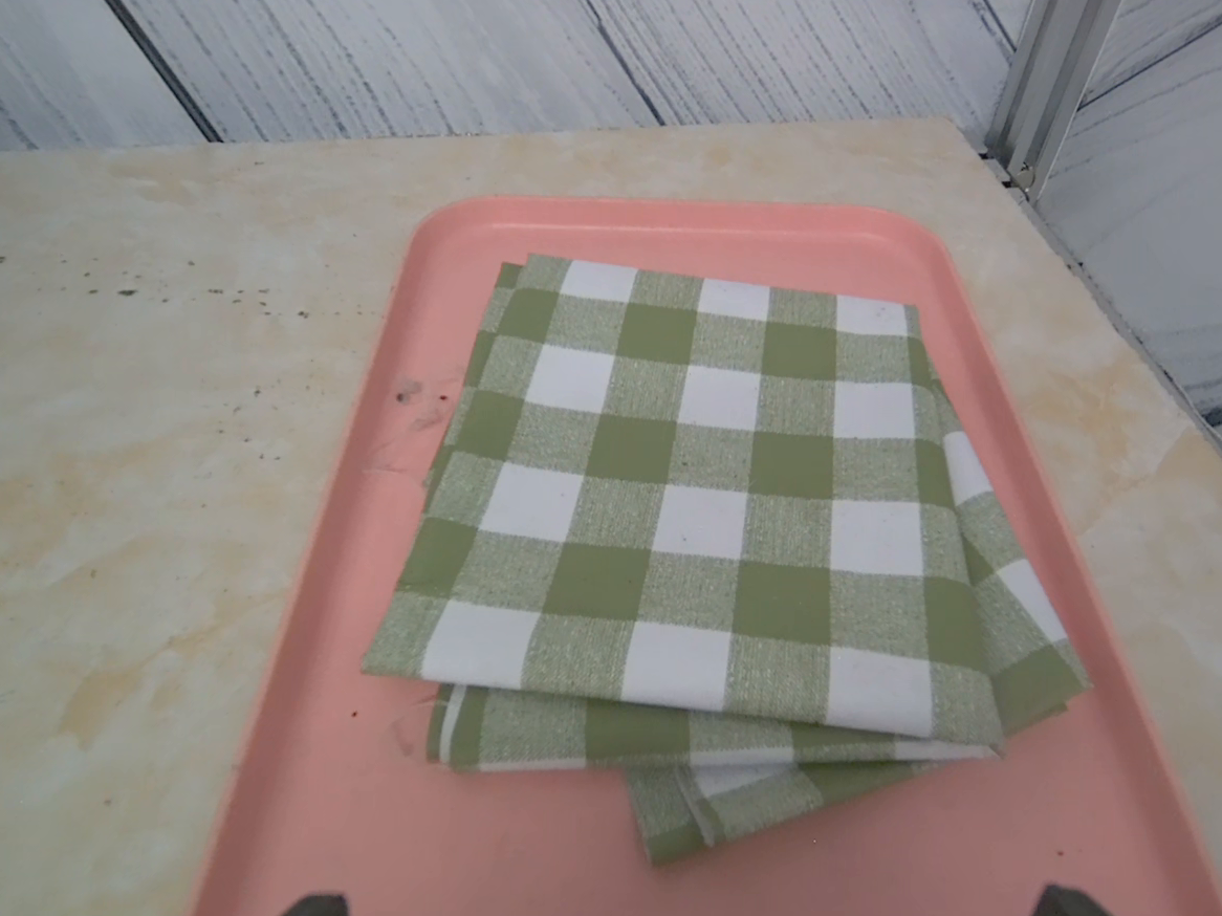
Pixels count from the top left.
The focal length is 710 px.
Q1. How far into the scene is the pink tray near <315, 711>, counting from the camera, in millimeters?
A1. around 176 mm

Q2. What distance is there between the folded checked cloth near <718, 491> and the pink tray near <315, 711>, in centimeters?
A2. around 11.6 cm

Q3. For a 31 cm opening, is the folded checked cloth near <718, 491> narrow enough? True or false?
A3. true

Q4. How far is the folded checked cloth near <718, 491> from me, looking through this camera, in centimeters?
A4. around 20.0 cm

